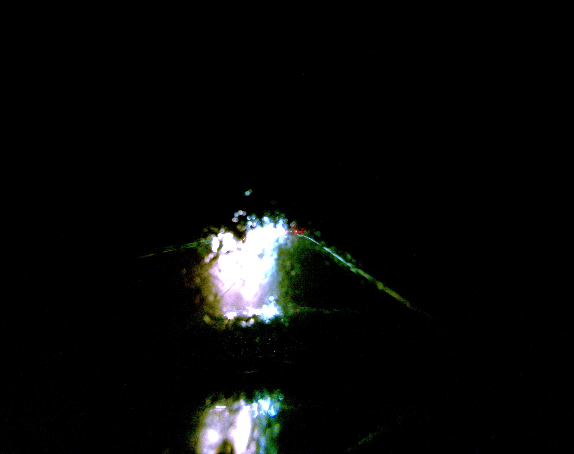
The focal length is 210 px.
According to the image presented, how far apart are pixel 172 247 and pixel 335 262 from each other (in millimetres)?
7784

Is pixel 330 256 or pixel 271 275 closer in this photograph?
pixel 271 275

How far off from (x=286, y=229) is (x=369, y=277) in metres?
19.1

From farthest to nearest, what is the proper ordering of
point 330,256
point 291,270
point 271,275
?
1. point 330,256
2. point 291,270
3. point 271,275

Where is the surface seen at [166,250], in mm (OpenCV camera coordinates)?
(-5862, 1139, 10083)

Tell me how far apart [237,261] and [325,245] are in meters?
6.23

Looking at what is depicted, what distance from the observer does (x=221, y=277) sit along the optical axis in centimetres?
672

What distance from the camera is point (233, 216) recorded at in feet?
138

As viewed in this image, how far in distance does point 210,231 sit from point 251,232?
2603 mm

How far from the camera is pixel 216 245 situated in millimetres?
17543

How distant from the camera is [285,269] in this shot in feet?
25.9

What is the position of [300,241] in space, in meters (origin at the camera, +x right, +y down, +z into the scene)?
(1.08, 1.81, 25.17)

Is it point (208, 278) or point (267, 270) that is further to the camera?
point (267, 270)

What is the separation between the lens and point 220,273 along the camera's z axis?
24.5 feet

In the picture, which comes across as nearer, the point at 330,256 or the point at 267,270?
the point at 267,270

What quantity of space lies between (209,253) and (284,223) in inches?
484

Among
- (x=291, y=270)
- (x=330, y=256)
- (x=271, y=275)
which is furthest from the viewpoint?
(x=330, y=256)

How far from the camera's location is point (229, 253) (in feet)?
45.8

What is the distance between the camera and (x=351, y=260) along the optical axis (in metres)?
8.67

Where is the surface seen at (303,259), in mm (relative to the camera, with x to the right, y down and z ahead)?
(580, 1568, 10134)

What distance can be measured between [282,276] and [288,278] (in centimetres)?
26

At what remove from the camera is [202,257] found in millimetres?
12002

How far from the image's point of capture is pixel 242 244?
14.4m
